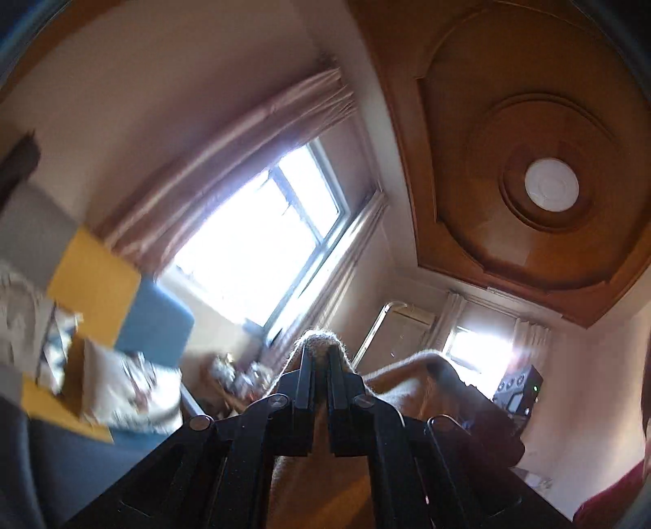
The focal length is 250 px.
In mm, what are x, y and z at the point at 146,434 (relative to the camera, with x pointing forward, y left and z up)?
(705, 726, -624)

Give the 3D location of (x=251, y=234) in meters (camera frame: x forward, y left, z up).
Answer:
(1.700, 0.495, 0.344)

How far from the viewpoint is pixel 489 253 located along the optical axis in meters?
2.61

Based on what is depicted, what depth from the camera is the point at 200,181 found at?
102.5 cm

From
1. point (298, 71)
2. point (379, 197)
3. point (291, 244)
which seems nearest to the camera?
point (298, 71)

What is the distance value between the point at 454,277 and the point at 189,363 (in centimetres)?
331.0

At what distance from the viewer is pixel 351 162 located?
2.16 m

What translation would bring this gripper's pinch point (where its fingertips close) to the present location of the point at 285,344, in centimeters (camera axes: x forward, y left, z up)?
(183.6, 29.6, -45.6)

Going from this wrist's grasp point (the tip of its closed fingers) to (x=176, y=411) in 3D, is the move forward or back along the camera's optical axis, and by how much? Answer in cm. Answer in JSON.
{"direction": "forward", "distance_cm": 76.8}

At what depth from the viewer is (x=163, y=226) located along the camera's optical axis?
95.1cm

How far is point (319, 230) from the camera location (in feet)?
7.48

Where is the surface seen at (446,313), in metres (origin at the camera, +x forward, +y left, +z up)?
(3.351, -1.830, -0.436)

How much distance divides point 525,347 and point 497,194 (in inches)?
91.69

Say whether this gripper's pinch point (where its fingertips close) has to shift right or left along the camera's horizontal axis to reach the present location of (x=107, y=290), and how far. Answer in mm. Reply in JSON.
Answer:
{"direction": "left", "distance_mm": 850}

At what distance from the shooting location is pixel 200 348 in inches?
58.62

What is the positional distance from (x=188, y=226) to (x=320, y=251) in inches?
56.86

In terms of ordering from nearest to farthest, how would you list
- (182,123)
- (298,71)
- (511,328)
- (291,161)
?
(182,123)
(298,71)
(291,161)
(511,328)

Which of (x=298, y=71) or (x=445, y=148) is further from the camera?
(x=445, y=148)

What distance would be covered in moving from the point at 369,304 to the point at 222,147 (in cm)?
281.5

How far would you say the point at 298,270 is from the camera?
2.25 m

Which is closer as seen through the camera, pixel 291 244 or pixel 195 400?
pixel 195 400

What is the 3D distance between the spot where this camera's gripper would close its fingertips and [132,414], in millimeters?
1014

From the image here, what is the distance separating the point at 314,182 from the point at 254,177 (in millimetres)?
908

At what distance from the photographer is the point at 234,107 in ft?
3.59

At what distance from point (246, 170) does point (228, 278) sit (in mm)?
774

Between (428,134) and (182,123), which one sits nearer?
(182,123)

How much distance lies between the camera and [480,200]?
2.10m
